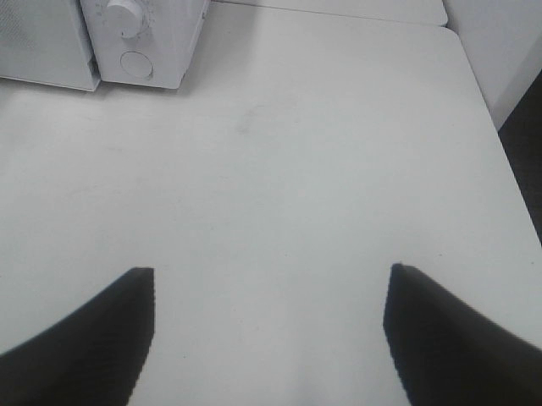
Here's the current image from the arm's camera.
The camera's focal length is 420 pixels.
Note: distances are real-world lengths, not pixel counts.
Next, the distance between point [150, 331] and point [493, 223].
Answer:
41.8 centimeters.
How far away does point [279, 337] sit from the point where this was shot?
Answer:
34.7 centimeters.
What's the depth of point [94, 275] in this frame?
Answer:
36.9 centimeters.
What distance is point [190, 52] from the camera at?
Answer:
53.6 centimeters.
